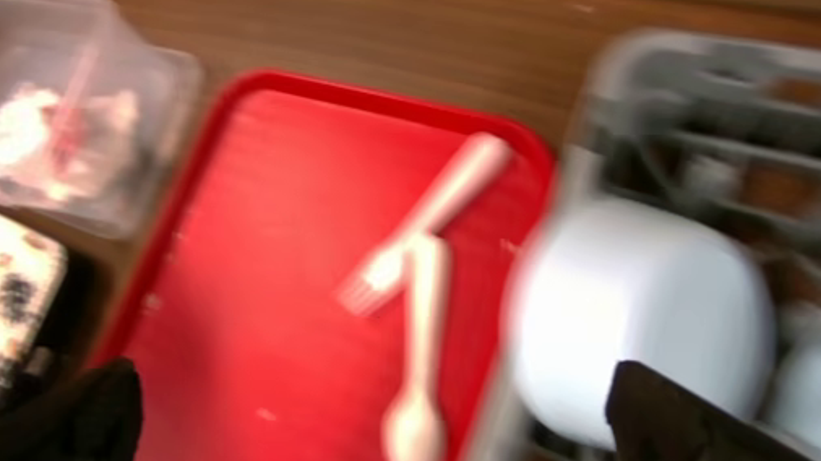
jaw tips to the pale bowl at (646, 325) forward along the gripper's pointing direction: 9 cm
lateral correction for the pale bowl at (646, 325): right
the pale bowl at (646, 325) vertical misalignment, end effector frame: 6 cm down
